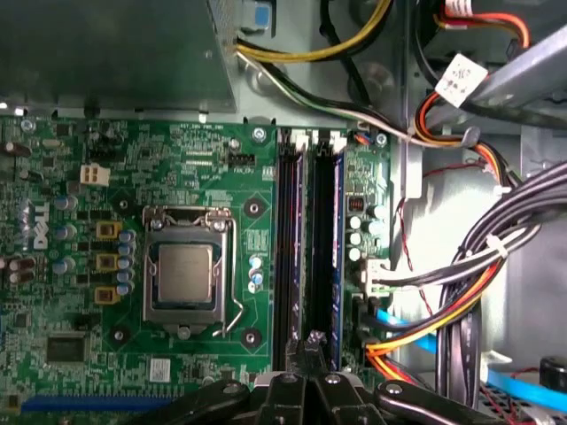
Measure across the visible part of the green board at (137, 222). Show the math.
Real size ≈ 15.9 cm
Opposite edges: (137, 396), (138, 122)
Size in the image = √((138 - 137)² + (396 - 122)²) = 274 px
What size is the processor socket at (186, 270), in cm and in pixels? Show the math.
Real size ≈ 3.3 cm
Opposite edges: (186, 244), (186, 303)
Size in the image = 303 - 244 = 59 px
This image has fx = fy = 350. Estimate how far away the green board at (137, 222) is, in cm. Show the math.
Distance from the camera = focal length × real size / size in the image = 350 × 15.9 / 274 = 20.3 cm
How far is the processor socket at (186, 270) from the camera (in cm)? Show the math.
Distance from the camera = focal length × real size / size in the image = 350 × 3.3 / 59 = 19.6 cm
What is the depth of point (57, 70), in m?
0.159
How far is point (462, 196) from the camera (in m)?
0.228
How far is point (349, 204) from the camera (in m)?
0.202
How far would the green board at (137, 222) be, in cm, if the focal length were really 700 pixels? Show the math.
Distance from the camera = focal length × real size / size in the image = 700 × 15.9 / 274 = 40.6 cm
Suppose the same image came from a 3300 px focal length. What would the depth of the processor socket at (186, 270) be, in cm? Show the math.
Distance from the camera = focal length × real size / size in the image = 3300 × 3.3 / 59 = 184.6 cm
